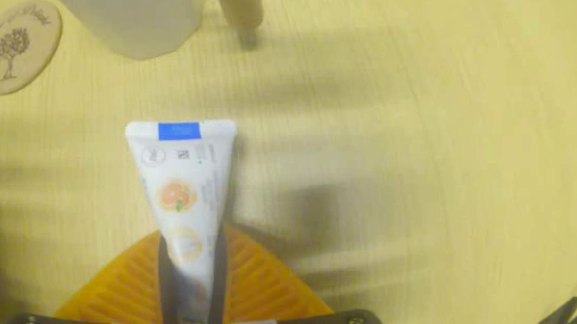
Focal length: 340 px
sensor-to-point (391, 119) distance = 0.19 metres.
which nearer point (255, 243) or point (127, 217) = Point (255, 243).
point (300, 146) distance from lens = 0.18 metres.
point (51, 234) compared to point (415, 45), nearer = Point (51, 234).
point (139, 192) camera depth = 0.17 metres.
